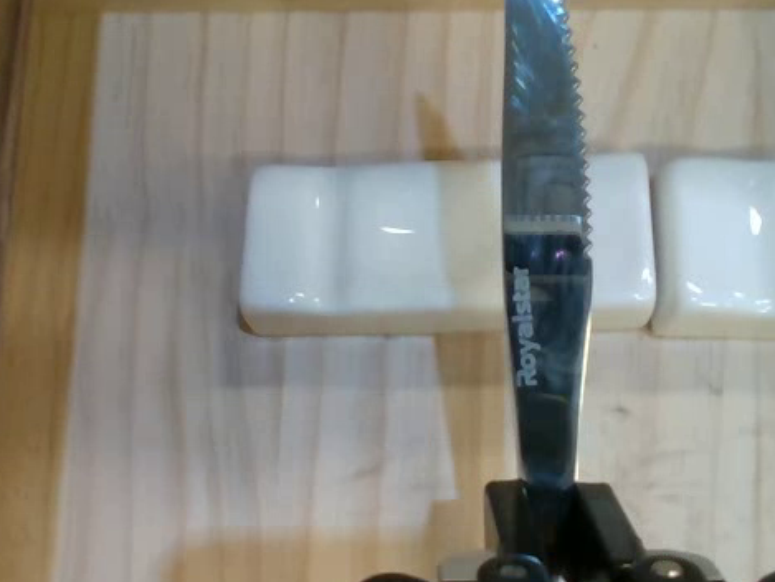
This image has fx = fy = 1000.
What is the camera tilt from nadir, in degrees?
15
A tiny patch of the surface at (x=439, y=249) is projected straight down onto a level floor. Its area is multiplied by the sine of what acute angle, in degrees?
89
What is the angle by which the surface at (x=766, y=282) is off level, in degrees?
3
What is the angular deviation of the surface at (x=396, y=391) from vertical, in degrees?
90
